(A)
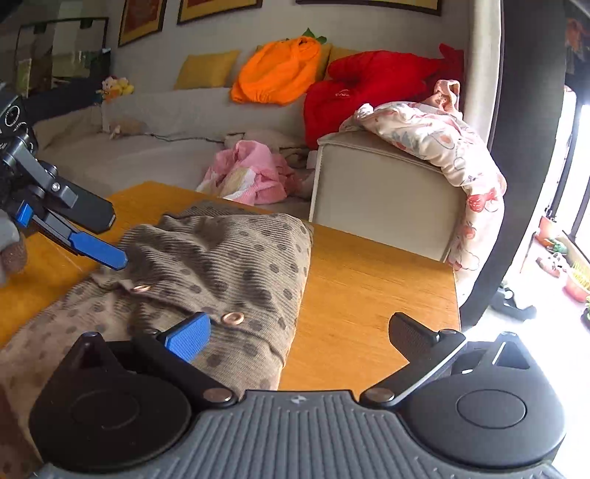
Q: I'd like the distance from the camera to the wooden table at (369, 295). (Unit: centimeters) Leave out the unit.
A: 28
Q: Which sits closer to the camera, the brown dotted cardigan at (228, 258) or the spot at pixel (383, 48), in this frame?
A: brown dotted cardigan at (228, 258)
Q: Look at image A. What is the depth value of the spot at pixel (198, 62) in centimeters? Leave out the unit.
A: 124
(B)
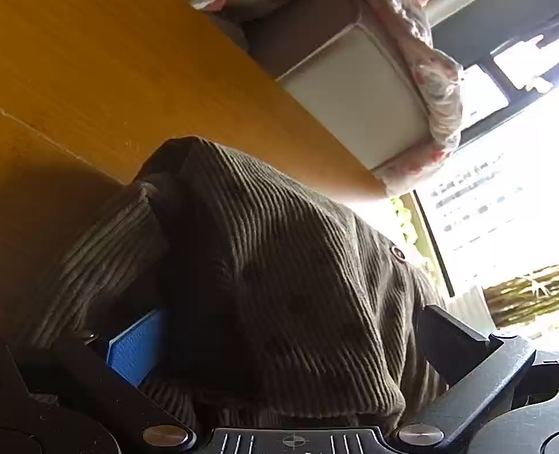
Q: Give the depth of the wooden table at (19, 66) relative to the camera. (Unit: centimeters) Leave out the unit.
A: 18
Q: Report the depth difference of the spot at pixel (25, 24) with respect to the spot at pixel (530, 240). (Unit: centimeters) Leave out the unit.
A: -204
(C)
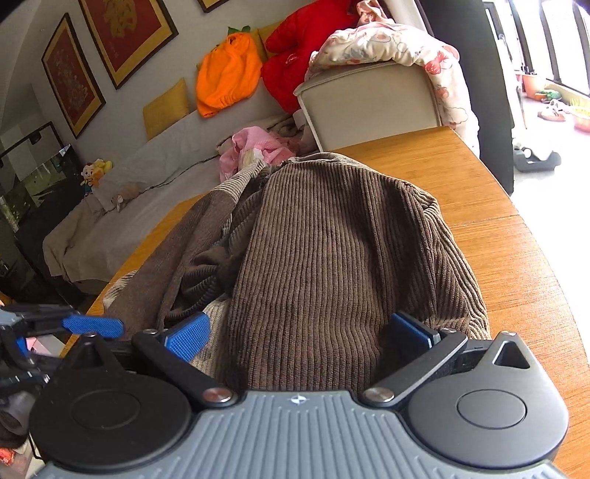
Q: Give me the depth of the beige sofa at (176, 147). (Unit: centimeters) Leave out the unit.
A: 130
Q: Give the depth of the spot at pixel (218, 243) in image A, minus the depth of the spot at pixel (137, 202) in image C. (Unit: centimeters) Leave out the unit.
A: -108
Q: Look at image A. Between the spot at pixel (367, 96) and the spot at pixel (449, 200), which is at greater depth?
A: spot at pixel (367, 96)
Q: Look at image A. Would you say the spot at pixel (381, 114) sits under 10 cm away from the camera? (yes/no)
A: No
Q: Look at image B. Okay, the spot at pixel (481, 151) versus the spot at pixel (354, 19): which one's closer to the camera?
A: spot at pixel (354, 19)
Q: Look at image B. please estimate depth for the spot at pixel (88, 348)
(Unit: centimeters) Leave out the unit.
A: 9
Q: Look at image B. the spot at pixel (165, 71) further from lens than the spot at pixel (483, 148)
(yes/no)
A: No
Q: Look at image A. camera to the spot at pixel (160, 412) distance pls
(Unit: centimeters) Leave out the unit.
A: 5
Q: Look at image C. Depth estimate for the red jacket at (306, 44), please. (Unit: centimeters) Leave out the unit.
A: 70
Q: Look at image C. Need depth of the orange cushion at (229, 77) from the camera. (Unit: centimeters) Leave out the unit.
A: 101
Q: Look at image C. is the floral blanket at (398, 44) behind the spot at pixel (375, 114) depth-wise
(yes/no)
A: No
